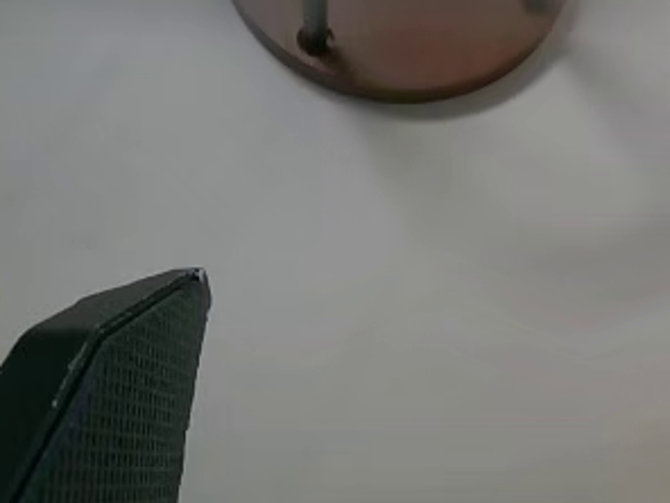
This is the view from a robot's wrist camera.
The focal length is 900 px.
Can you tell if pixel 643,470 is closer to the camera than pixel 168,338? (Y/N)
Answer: N
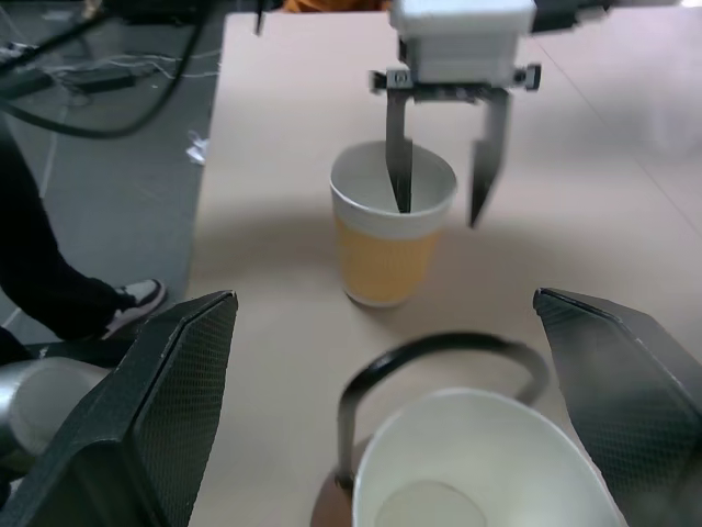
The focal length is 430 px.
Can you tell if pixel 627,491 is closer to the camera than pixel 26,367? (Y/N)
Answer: Y
